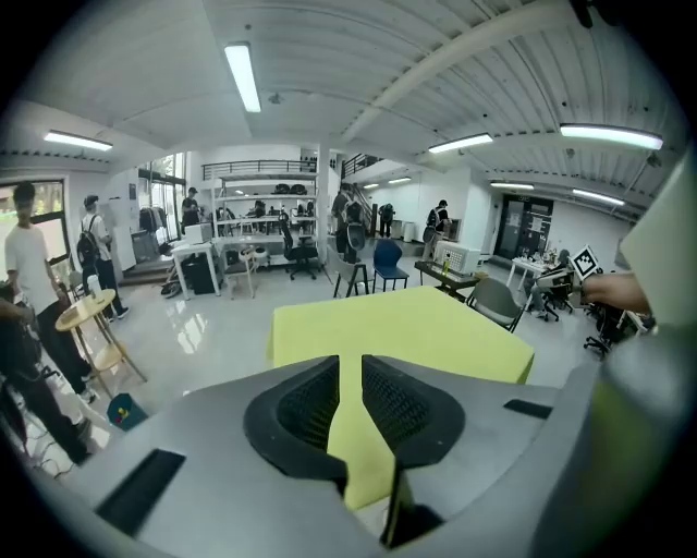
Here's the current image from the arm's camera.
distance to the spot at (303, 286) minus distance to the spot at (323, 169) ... -2.2 feet
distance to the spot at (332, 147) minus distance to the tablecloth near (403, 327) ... 9.6 feet
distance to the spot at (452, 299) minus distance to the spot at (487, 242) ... -16.3 feet
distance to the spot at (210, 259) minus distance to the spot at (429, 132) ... -1.9 feet
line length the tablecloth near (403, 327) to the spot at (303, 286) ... 8.5 feet
